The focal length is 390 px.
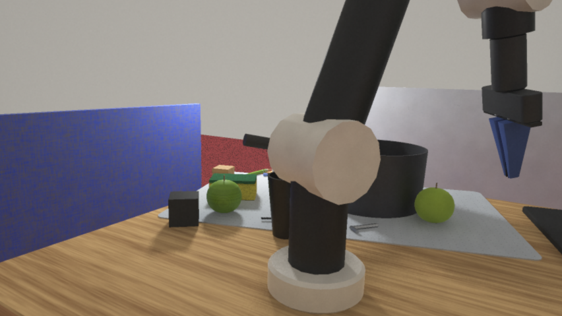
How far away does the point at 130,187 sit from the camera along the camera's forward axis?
106.5cm

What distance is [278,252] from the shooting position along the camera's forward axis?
480 millimetres

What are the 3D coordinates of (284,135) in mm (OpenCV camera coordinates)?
(4, -24, 429)

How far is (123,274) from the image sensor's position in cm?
48.5

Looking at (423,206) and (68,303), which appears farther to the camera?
(423,206)

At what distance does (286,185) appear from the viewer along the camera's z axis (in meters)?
0.576

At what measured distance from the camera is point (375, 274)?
50.4 cm

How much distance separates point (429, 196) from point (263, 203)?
306 mm

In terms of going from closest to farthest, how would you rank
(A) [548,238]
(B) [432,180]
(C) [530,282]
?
(C) [530,282], (A) [548,238], (B) [432,180]

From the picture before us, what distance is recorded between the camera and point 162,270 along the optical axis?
49.8 cm

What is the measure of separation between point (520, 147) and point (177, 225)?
54.6 cm

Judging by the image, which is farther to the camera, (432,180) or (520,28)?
(432,180)

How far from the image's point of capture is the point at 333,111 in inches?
15.86

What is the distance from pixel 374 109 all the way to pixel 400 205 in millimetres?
575

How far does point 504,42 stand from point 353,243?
1.171 feet

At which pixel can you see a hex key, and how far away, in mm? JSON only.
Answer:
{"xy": [361, 227], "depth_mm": 651}

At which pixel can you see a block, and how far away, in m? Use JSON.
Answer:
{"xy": [183, 208], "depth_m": 0.634}

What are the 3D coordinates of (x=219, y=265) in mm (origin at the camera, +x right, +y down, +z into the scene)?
(-80, 142, 517)

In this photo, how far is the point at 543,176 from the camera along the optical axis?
1.024 m
